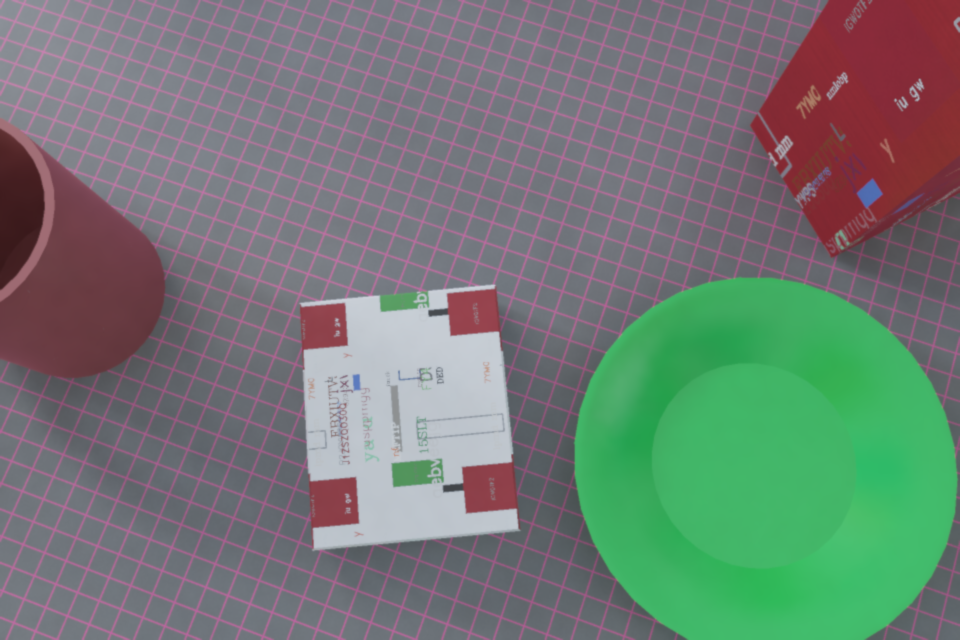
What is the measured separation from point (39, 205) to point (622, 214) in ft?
0.78

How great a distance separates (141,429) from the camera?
376 millimetres

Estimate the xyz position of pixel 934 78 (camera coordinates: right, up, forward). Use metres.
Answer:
(0.133, 0.071, 0.274)

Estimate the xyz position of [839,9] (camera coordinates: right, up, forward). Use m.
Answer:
(0.116, 0.100, 0.301)

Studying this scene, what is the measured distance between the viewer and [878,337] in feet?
1.18

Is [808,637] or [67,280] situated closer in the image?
[67,280]

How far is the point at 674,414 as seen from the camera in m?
0.37

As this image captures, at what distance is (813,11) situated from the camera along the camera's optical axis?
0.41m

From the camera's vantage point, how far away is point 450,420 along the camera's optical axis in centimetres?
34.6

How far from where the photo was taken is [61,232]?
11.67 inches

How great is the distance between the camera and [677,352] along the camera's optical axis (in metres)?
0.37

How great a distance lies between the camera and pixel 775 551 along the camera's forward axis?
0.36m

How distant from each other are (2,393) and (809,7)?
1.247 ft

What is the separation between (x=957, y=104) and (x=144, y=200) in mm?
309

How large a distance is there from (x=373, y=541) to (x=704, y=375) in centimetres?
14.5

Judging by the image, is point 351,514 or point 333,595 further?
point 333,595

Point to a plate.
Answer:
(765,465)

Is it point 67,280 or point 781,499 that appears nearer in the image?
point 67,280
